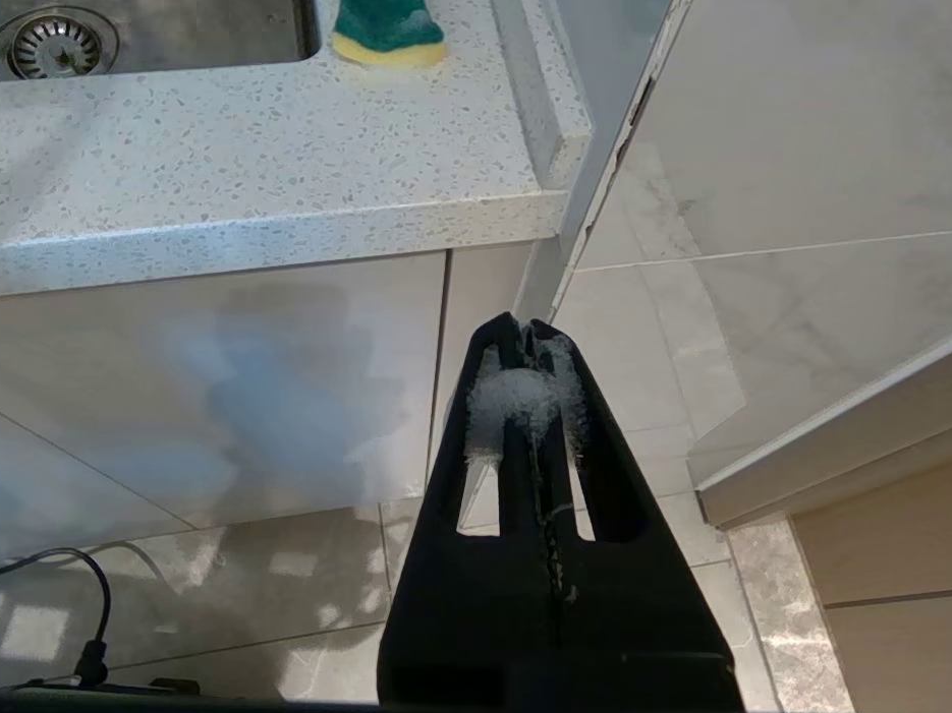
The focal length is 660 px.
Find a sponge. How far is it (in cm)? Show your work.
Position in the image: (387, 33)
Opposite edges: (332, 32), (442, 32)
Size in pixels = 442 - 332 = 110 px
Actual size ≈ 5.3 cm
Distance = focal length · actual size / size in pixels = 660 · 5.3 / 110 = 31.8 cm
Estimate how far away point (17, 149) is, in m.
0.298
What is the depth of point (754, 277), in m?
0.382
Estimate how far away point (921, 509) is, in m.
0.767
